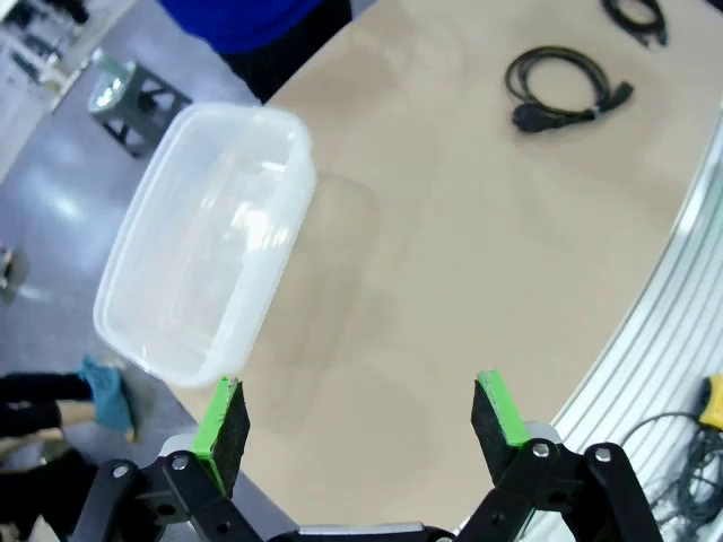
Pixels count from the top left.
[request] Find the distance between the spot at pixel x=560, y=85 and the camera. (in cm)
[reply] about 50.5 centimeters
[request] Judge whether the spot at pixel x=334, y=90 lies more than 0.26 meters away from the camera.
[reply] yes
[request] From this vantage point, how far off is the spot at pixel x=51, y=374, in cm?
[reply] about 129.8 centimeters
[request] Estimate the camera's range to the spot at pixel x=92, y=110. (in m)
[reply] about 1.439 meters
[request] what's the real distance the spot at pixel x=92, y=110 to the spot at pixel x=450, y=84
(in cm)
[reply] about 166.6 centimeters
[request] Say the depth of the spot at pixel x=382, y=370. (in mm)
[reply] about 480 millimeters
